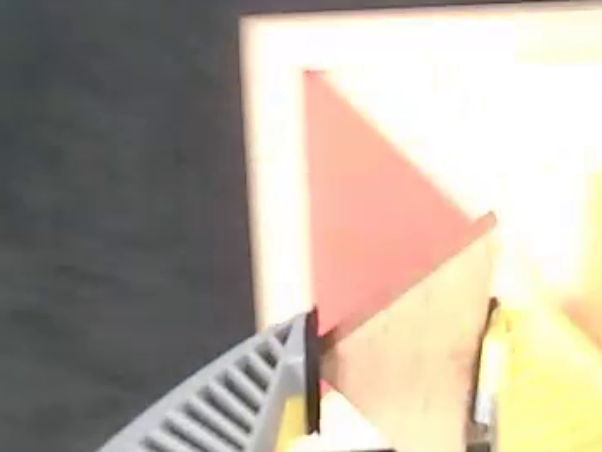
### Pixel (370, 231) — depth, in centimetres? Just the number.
19.8

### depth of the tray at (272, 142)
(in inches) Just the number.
7.7

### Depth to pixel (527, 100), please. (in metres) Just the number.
0.193

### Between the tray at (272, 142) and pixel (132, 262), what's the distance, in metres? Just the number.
0.050

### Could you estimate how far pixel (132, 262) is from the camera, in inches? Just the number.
8.3

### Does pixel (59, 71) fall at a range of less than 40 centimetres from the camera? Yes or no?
yes

